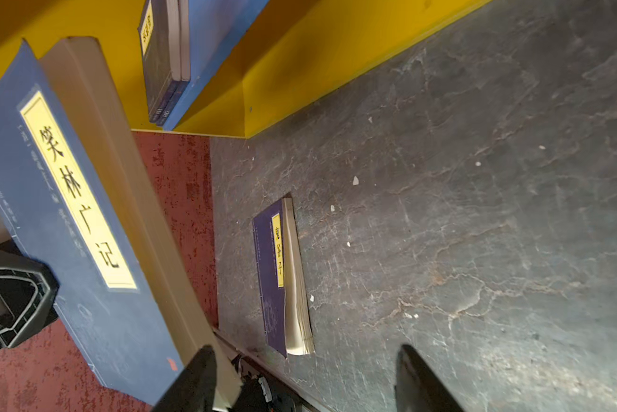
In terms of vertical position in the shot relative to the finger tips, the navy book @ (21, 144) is further up.
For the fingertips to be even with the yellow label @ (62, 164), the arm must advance 7 cm.
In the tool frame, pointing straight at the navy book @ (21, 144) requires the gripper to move up.
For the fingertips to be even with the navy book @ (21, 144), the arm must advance 9 cm.
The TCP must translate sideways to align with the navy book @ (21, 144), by 13 cm to the left.
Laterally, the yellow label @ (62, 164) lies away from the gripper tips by 10 cm to the left.
